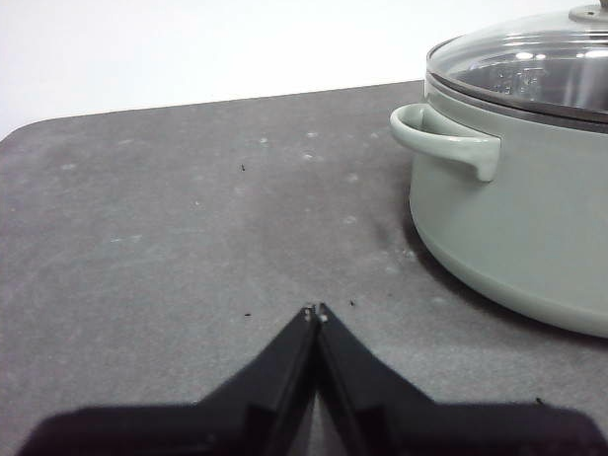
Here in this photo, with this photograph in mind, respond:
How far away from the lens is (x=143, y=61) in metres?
0.709

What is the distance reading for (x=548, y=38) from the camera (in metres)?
0.359

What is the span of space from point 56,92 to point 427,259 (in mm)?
649

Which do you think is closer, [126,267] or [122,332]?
[122,332]

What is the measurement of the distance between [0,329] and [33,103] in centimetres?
52.6

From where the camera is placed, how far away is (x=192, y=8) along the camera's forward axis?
26.68 inches

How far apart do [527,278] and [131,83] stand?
0.672 meters

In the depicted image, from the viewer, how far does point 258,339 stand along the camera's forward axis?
285 millimetres

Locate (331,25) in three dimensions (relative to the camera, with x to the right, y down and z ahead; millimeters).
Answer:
(43, -324, 716)

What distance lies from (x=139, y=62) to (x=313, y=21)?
279 millimetres

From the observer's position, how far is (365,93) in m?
0.725

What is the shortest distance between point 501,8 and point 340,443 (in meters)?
0.822

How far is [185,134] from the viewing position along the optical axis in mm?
617

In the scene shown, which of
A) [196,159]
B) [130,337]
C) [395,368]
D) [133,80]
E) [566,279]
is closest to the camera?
[566,279]

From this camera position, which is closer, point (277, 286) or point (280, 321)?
point (280, 321)

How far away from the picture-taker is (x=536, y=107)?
0.210 meters

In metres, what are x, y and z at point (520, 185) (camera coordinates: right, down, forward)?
(0.110, -0.022, 0.225)

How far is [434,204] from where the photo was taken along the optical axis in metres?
0.289

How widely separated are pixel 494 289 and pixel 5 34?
74.4cm

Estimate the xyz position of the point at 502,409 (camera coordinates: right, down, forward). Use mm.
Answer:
(25, 23, 56)

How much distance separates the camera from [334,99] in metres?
0.711

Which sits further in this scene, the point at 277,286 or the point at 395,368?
the point at 277,286

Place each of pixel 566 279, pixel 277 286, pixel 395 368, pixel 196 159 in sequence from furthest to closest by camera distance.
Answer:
pixel 196 159
pixel 277 286
pixel 395 368
pixel 566 279
